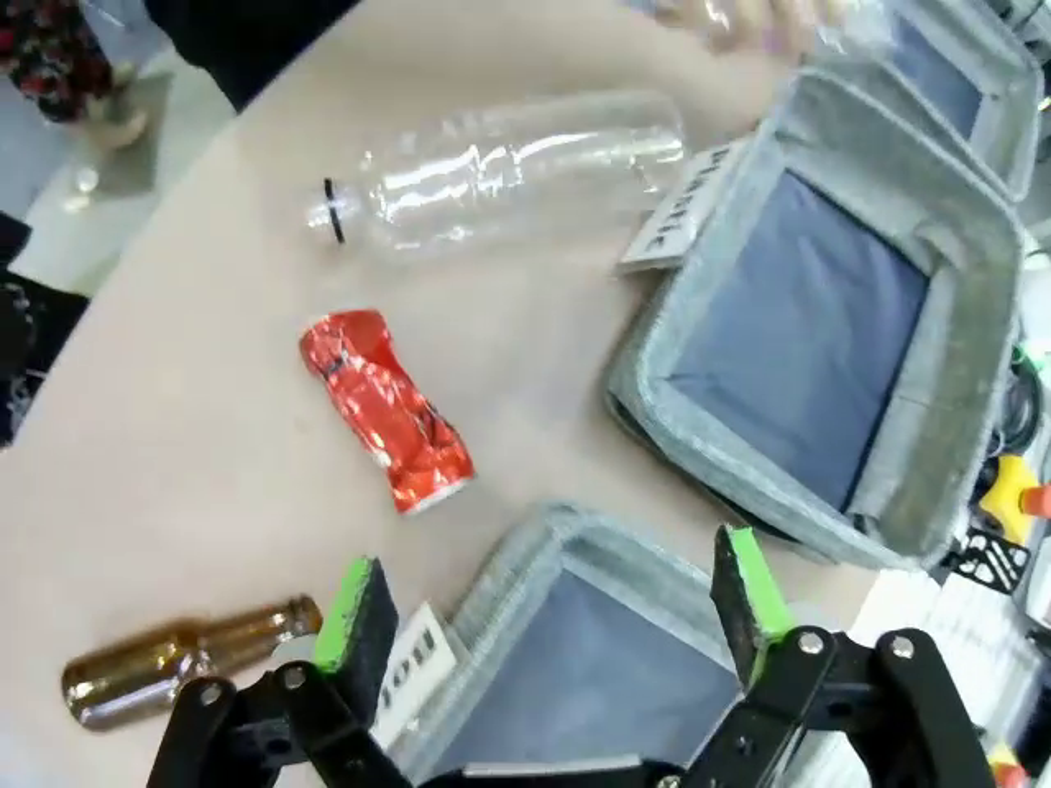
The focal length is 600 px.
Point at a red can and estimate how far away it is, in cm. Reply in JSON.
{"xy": [386, 411], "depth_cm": 32.3}
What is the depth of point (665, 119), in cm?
41.2
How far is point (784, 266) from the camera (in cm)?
40.6
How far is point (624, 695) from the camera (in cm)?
35.7
